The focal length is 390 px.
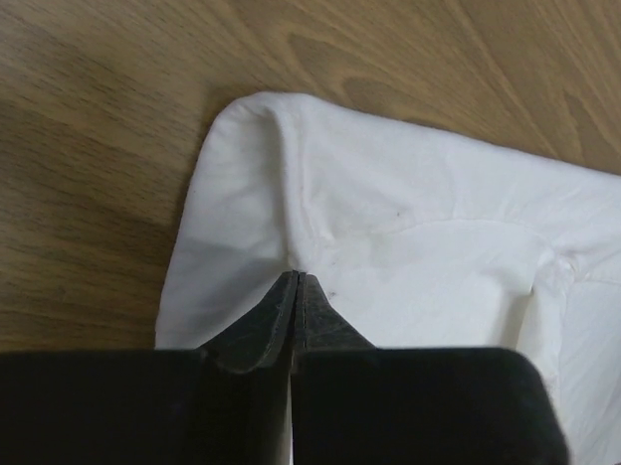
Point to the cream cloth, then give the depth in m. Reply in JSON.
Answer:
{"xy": [421, 243], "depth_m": 0.188}

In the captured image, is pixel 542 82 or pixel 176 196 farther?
pixel 542 82

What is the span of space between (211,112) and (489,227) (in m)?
0.159

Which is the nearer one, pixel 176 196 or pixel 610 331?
pixel 176 196

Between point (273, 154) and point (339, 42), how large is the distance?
1.95 inches

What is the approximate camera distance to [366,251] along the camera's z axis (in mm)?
173

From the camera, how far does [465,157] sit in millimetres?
185

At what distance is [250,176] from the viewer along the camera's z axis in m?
0.136

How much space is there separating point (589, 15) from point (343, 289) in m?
0.209

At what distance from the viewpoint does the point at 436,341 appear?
220 mm

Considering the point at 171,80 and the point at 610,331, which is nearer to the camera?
the point at 171,80

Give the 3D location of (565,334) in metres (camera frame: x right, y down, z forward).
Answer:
(0.215, 0.086, 0.321)

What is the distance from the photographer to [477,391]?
0.032 m

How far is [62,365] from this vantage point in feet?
0.110

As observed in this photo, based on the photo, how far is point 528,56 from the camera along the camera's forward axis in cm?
20.0

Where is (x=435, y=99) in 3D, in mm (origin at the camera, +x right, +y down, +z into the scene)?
(56, -60, 175)

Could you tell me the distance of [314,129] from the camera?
5.42 inches

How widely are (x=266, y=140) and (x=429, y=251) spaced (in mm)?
104
